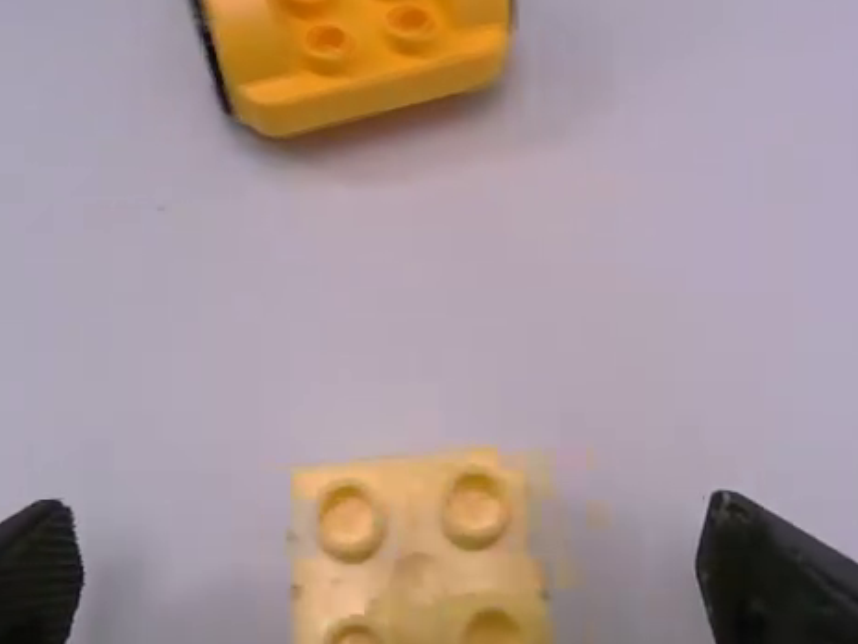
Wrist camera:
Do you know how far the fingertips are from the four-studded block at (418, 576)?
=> About 0.7 cm
